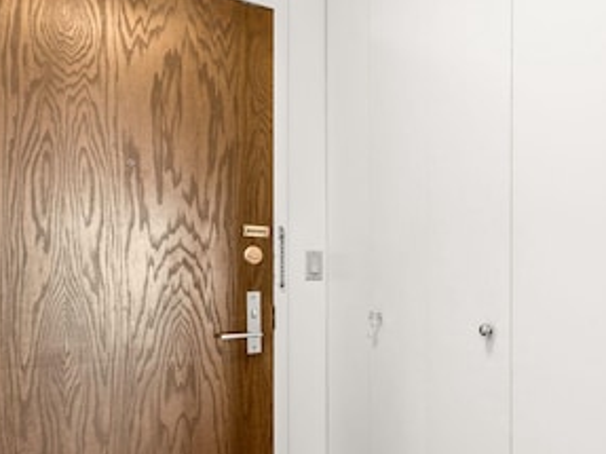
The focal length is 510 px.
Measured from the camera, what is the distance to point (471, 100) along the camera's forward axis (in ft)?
4.52

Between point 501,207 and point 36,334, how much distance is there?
4.92ft

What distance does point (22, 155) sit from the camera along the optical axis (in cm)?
189

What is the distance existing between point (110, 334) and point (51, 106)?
752mm

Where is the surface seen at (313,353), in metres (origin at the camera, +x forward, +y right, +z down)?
(2.17, 0.07, 0.54)

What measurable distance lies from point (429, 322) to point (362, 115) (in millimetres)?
847

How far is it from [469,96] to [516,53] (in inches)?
7.3

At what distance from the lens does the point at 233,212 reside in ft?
6.85

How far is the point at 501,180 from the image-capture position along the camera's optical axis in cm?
125

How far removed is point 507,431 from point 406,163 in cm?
89

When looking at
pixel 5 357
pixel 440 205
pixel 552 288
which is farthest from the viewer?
pixel 5 357

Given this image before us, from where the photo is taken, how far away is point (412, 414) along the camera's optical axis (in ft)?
5.17

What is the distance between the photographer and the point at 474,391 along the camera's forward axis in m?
1.30

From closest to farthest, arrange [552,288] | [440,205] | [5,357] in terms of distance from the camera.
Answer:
[552,288] → [440,205] → [5,357]

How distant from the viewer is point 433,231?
1518 millimetres

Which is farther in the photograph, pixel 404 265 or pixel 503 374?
pixel 404 265

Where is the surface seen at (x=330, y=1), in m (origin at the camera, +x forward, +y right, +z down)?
(2.27, 0.16, -0.92)

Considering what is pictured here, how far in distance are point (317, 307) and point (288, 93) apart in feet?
2.87

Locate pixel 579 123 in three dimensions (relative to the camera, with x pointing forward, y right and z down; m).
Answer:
(1.03, 0.61, -0.23)

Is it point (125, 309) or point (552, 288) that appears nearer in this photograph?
point (552, 288)

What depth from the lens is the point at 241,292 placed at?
6.81 ft

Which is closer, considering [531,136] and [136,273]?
[531,136]

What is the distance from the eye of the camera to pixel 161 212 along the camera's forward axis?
78.6 inches
